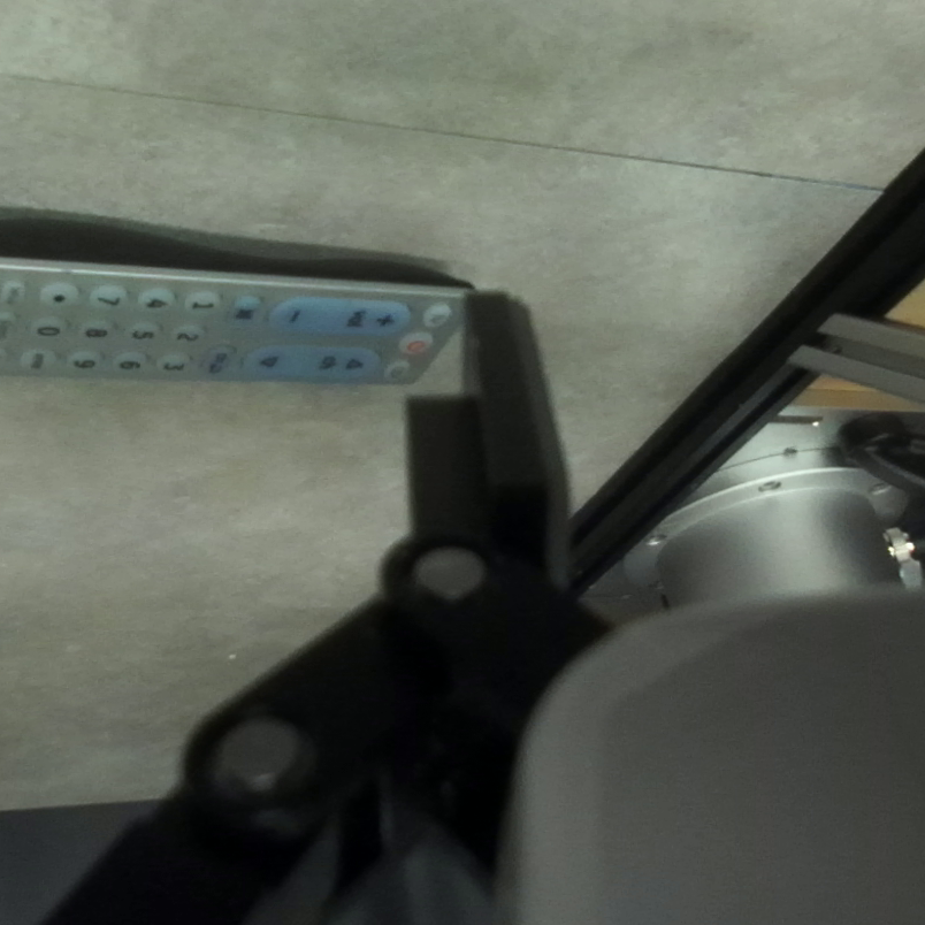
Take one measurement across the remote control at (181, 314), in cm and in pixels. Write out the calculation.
Real size ≈ 3.9 cm
Opposite edges: (179, 381), (184, 238)
Apparent size = √((184 - 179)² + (381 - 238)²) = 143 px
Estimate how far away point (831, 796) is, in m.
0.072
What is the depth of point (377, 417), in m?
0.433
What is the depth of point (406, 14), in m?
0.283
